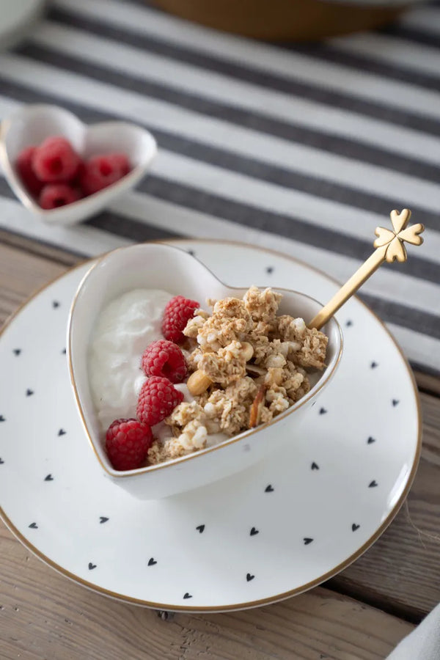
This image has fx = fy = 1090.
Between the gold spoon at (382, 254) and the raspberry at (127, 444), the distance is fourteen centimetres.
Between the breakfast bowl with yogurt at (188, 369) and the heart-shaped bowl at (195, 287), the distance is five centimetres.
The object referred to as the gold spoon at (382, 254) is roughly thirteen centimetres long.
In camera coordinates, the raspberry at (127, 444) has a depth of forty-seven centimetres.
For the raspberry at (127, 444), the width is two centimetres.
